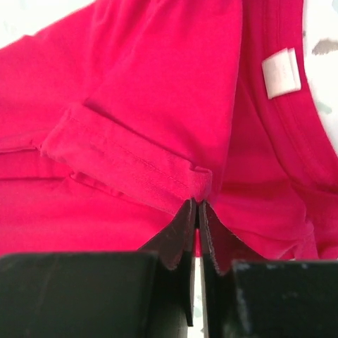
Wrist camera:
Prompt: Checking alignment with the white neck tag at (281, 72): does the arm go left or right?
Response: right

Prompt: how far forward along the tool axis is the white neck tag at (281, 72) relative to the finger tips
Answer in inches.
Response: approximately 3.5 in

